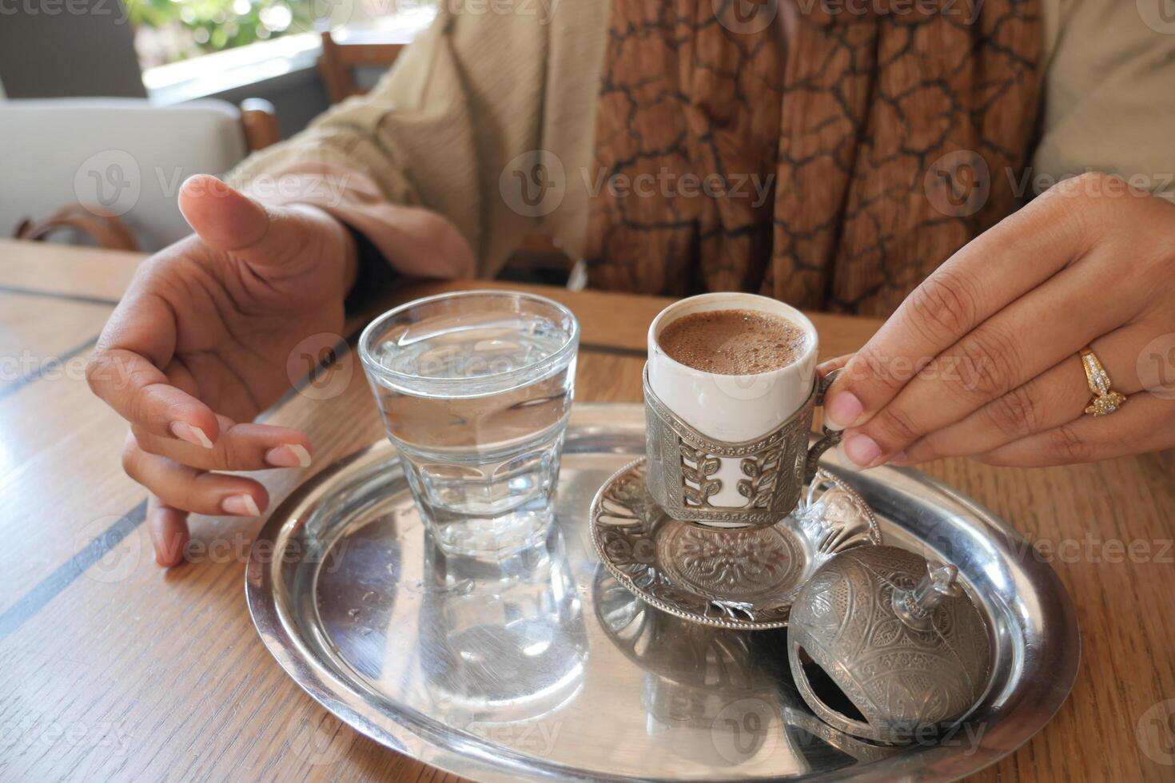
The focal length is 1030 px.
teleop here, will the ornate metal lid at (889, 645) fit between the pads at 9.3 cm open? Yes or no?
yes
Would a 10 cm slot accommodate the white coffee cup at (732, 392) widthwise? Yes or no?
yes
Is the breadth of the glass of water at (477, 411) smaller than 3.7 cm? Yes or no?
no
